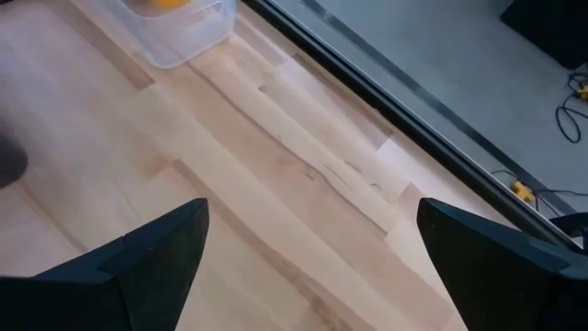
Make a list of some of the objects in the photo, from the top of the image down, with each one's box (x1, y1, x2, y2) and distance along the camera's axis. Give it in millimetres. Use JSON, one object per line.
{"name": "clear plastic container", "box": [100, 0, 236, 69], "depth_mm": 386}
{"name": "yellow object", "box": [511, 180, 535, 202], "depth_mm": 1453}

